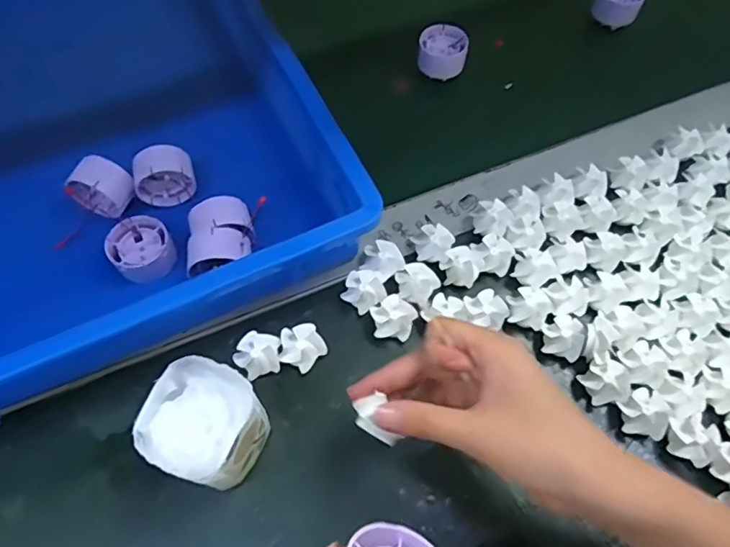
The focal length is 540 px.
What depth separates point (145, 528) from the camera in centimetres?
35.8

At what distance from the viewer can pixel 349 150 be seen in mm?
404

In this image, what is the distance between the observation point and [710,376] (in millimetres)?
387

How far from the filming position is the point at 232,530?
0.354m

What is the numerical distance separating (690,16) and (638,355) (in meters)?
0.890

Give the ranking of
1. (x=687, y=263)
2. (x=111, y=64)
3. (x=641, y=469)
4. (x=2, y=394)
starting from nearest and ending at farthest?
1. (x=641, y=469)
2. (x=2, y=394)
3. (x=687, y=263)
4. (x=111, y=64)

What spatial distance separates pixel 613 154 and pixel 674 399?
21.6cm

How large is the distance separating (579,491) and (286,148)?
0.341 metres

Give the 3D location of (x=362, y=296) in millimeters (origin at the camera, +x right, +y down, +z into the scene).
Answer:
(-2, 17, 415)

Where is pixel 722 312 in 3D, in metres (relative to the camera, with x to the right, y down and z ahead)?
(0.268, 0.029, 0.408)

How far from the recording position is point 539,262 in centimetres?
42.5

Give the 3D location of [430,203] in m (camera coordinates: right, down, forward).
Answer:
(0.057, -0.061, 0.475)

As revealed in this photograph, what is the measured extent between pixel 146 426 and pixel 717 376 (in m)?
0.385

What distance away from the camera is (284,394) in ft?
1.293

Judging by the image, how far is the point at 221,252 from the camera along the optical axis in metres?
0.395

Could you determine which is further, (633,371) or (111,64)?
(111,64)

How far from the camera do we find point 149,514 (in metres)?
0.362

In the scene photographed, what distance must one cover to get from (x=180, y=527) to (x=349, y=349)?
0.163 m

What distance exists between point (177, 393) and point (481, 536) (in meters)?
0.219

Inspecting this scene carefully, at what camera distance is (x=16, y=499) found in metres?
0.362

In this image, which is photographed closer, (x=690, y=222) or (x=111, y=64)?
(x=690, y=222)

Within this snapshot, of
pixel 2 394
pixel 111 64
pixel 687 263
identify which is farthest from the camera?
pixel 111 64

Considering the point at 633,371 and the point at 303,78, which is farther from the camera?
the point at 303,78
